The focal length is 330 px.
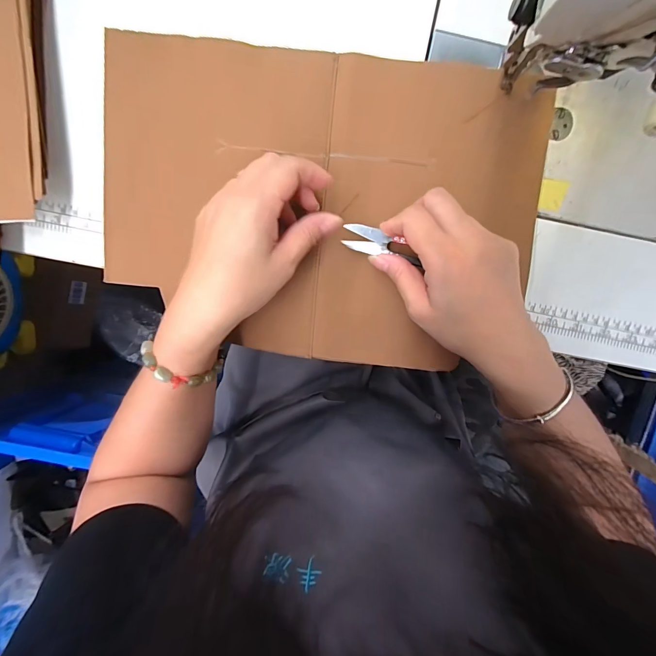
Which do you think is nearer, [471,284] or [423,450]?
[471,284]

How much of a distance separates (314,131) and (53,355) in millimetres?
760

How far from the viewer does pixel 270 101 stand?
269 millimetres

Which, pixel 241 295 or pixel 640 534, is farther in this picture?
pixel 640 534

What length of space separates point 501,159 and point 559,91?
66 mm

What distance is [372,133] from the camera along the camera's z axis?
270 millimetres

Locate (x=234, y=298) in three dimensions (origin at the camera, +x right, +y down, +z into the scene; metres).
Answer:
(-0.064, -0.021, 0.230)

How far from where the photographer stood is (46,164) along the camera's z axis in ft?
0.875

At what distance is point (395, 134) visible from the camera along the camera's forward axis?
26.9 cm

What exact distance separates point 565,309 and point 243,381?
358 millimetres

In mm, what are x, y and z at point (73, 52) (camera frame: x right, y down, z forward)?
(-197, -212, 257)

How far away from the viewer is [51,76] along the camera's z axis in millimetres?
258

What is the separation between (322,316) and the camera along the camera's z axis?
0.297 metres

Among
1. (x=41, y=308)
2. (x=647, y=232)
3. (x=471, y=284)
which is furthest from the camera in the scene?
(x=41, y=308)

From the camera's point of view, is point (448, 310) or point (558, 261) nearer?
point (448, 310)

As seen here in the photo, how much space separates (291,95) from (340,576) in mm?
354

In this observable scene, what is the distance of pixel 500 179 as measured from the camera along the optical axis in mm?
278

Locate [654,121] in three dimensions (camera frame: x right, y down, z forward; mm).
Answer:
(157, -99, 160)

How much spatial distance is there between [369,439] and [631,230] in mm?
297

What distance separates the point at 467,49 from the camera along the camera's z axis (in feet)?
0.858

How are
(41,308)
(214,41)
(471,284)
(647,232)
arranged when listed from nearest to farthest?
1. (471,284)
2. (214,41)
3. (647,232)
4. (41,308)

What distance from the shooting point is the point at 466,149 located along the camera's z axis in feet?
0.907

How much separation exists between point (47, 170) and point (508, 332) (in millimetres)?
376
